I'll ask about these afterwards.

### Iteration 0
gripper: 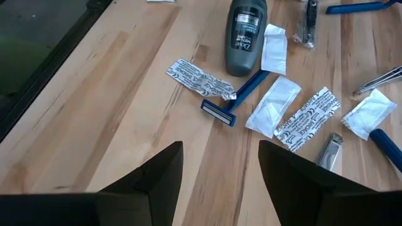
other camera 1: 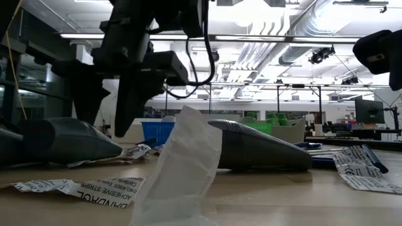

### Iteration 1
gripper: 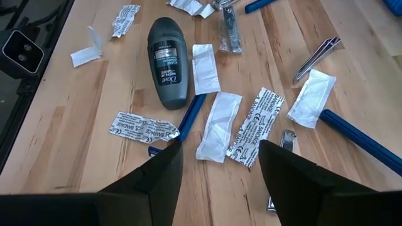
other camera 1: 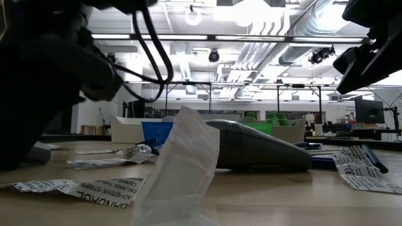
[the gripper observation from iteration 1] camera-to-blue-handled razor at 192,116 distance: 21.9 cm
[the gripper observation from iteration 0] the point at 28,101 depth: 20.6 cm
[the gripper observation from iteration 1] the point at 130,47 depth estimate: 29.0 cm
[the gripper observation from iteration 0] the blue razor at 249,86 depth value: 22.0 cm
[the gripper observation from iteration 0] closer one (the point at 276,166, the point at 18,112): the point at 276,166
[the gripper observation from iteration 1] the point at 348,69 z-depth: 23.5 cm
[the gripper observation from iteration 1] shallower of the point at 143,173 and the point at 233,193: the point at 143,173
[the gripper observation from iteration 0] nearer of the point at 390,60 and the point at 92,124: the point at 92,124
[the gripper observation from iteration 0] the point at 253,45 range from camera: 22.5 cm
